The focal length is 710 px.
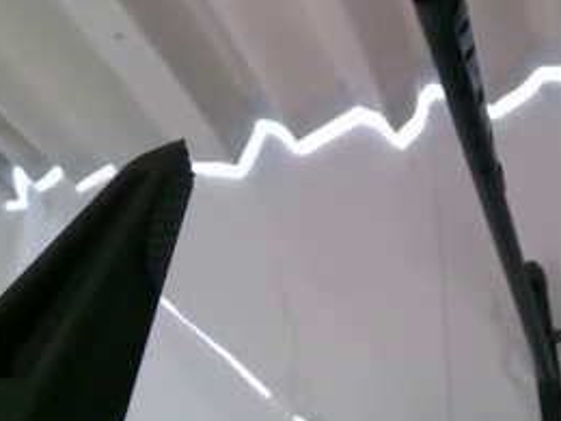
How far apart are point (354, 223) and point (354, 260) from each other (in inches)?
2.96

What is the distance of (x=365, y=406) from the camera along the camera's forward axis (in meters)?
1.12

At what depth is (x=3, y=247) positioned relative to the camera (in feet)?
5.31

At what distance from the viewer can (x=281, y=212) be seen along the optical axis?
1.38 metres

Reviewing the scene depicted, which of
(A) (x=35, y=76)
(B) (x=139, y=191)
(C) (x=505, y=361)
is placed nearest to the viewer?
(B) (x=139, y=191)

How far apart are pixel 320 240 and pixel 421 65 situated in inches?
15.28

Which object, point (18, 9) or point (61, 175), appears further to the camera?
point (61, 175)

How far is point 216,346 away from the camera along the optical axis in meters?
1.29

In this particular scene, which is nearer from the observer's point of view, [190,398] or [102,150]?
[190,398]

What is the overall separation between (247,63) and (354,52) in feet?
0.69

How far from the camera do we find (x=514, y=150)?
4.104 ft

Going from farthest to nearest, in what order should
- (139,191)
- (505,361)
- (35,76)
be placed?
1. (35,76)
2. (505,361)
3. (139,191)

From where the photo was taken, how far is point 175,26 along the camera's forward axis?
130.2cm

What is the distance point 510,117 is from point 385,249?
0.35 meters

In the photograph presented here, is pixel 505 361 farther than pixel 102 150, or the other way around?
pixel 102 150

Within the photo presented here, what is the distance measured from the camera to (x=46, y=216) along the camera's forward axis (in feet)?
5.30

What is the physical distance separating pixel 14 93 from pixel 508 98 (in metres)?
0.97

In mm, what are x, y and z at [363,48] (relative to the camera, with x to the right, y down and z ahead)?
(153, -293, 1255)

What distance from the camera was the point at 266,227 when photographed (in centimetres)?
137.4

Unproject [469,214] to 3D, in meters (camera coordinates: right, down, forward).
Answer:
(0.339, 0.009, 1.220)

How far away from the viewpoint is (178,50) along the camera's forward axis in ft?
4.41

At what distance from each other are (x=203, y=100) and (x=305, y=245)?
0.36m

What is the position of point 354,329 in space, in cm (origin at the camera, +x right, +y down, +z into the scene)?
(13.1, 20.2, 120.0)
